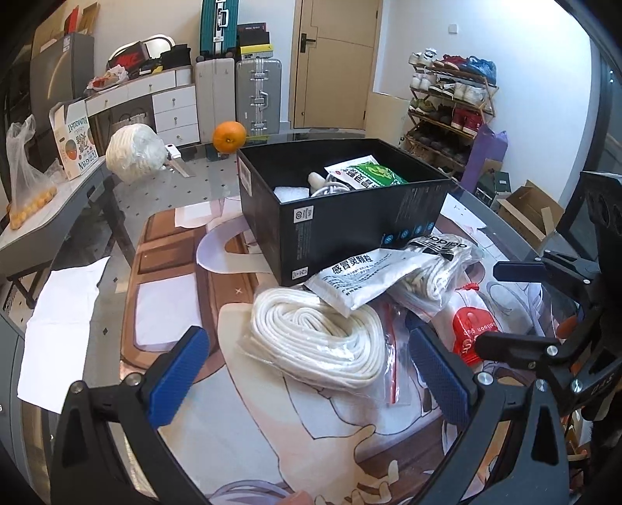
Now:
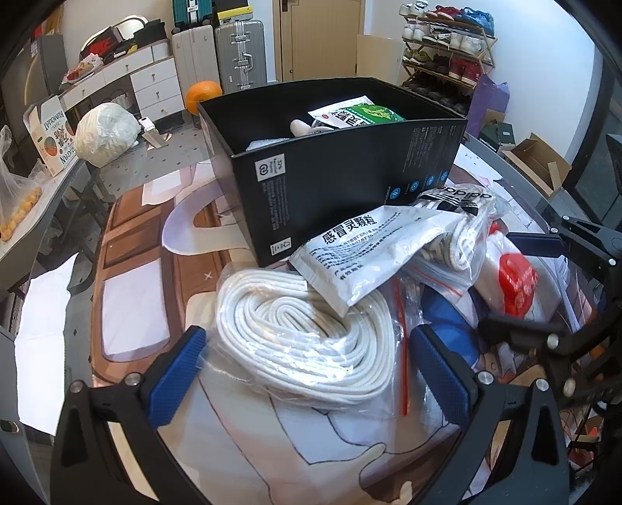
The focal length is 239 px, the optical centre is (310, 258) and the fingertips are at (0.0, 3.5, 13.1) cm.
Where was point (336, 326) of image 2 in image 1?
[340, 331]
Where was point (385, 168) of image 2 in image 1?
[381, 220]
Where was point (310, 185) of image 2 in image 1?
[327, 229]
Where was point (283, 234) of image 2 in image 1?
[302, 263]
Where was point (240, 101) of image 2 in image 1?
[271, 152]
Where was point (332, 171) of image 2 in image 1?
[343, 220]
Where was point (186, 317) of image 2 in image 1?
[219, 320]
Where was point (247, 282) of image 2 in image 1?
[278, 295]
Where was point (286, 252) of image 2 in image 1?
[303, 278]
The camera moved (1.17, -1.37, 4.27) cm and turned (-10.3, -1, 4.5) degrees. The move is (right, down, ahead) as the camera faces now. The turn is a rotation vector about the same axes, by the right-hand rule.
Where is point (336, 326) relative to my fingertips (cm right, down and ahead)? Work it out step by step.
Match in image 1: (340, 331)
Lens distortion: small
Without the rotation = (340, 331) rotated by (10.3, 1, -4.5) degrees = (347, 284)
Shift in y = 284 − 326 = -42 px
Pixels from centre = 284 − 258 = 26 px
Depth = (focal length × move down − pixels from centre × move ahead) ÷ shift = (239 × (-1.37) − 26 × 4.27) ÷ (-42) = (-327.43 − 111.02) ÷ (-42) = -438.45 ÷ (-42) = 10.4 cm
Right of the camera ≈ 1.2 cm
Down from the camera ≈ 3.1 cm
Offset = (right, down, depth) − fingertips = (1.2, 3.1, 10.4) − (0.0, 3.5, 13.1) = (1.2, -0.4, -2.7) cm
Between the fingers? maybe
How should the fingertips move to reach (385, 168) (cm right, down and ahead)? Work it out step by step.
Match in image 1: (381, 220)
Lens distortion: small
Without the rotation = (381, 220) rotated by (10.3, 1, -4.5) degrees = (384, 168)
Shift in x = 384 − 385 = -1 px, too small to triangulate
Estimated depth ≈ 13.0 cm
Right of the camera ≈ 4.4 cm
Down from the camera ≈ -5.3 cm
Offset = (right, down, depth) − fingertips = (4.4, -5.3, 13.0) − (0.0, 3.5, 13.1) = (4.4, -8.8, -0.1) cm
Between the fingers? no
